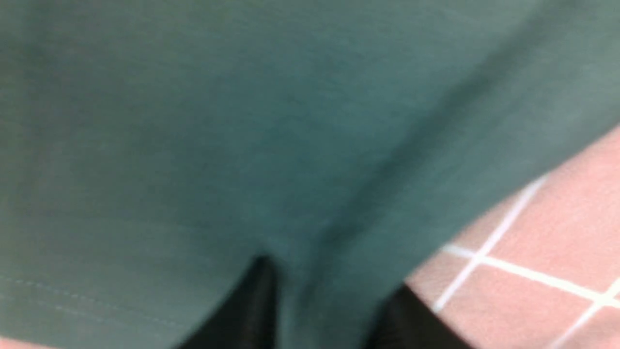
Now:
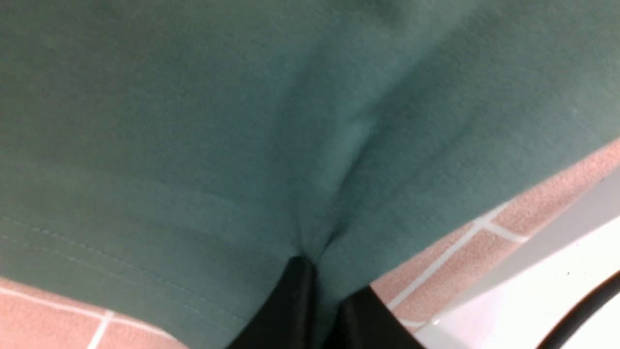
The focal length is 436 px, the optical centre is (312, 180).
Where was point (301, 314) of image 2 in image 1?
on the gripper
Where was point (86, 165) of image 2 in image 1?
out of view
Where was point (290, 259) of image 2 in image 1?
on the gripper
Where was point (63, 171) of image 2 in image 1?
out of view
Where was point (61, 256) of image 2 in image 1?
out of view
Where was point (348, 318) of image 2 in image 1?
on the gripper
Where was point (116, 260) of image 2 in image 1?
out of view
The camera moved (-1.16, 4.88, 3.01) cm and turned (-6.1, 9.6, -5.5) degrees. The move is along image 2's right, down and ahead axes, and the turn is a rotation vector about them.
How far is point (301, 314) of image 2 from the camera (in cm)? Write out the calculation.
Same point in image 1: it moves with the camera, so can't triangulate
Estimated depth ≈ 8.6 cm
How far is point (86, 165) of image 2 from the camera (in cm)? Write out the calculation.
Same point in image 1: out of view, so can't triangulate
Estimated depth ≈ 10.1 cm
